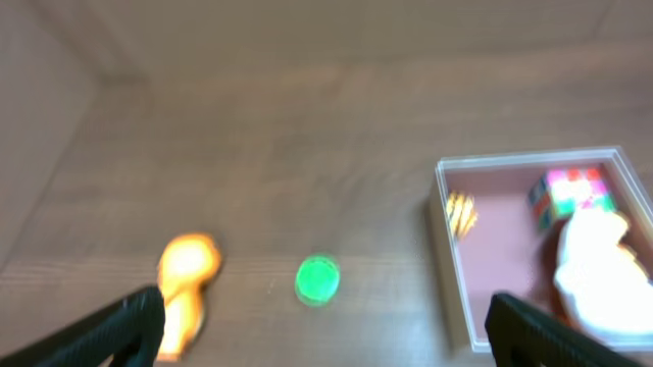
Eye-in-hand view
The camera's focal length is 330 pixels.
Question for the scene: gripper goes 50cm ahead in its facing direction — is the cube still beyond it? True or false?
false
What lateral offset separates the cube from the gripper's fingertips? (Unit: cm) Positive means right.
+27.8
